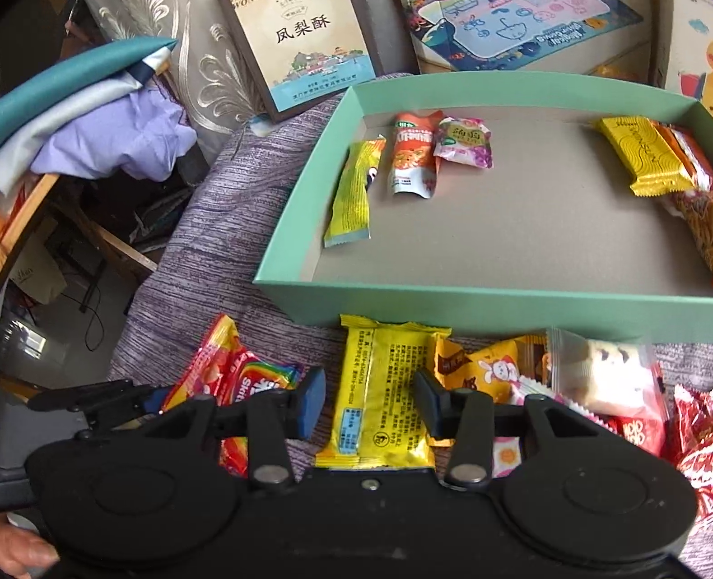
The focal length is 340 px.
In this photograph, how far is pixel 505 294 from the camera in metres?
0.137

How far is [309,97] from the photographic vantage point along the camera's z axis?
398 millimetres

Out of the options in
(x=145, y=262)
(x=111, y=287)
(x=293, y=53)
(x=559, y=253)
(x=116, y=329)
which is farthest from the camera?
(x=111, y=287)

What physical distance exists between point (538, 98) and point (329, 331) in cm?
28.7

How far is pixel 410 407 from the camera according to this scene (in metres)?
0.159

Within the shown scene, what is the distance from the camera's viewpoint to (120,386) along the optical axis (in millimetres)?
178

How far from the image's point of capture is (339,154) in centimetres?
28.0

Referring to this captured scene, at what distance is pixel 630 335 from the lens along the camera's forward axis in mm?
139

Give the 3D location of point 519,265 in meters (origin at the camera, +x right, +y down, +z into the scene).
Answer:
(0.105, -0.016, 0.199)

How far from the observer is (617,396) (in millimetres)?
117

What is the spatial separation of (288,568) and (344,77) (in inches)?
18.80

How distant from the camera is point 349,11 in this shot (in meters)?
0.320

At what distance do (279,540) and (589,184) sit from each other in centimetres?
28.6

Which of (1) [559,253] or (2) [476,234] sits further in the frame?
(2) [476,234]

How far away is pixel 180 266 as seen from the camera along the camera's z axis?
292 millimetres

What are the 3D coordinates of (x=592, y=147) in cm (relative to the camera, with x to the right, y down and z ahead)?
(20.9, -12.9, 22.6)

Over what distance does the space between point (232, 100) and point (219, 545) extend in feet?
1.775

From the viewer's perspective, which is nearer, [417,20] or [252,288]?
[252,288]

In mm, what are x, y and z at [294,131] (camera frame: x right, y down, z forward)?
(-74, -186, 360)

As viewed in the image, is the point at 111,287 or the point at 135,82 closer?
the point at 135,82

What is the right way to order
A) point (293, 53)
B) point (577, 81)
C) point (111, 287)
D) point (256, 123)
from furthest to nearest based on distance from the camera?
point (111, 287) → point (256, 123) → point (293, 53) → point (577, 81)

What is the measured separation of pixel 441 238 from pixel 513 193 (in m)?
0.070

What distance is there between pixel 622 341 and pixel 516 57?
0.351 meters
